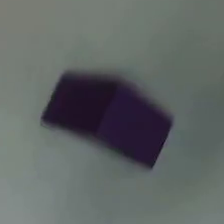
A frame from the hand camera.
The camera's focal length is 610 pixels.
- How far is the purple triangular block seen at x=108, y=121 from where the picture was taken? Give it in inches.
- 10.9 in.
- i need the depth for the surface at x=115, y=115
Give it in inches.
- 11.0 in.
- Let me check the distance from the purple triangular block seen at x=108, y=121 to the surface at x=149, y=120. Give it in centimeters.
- 2.7 cm.
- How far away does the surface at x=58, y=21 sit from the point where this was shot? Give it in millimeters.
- 315 mm.
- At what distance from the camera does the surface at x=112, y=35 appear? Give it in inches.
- 12.4 in.
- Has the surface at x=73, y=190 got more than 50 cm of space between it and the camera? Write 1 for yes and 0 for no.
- 0
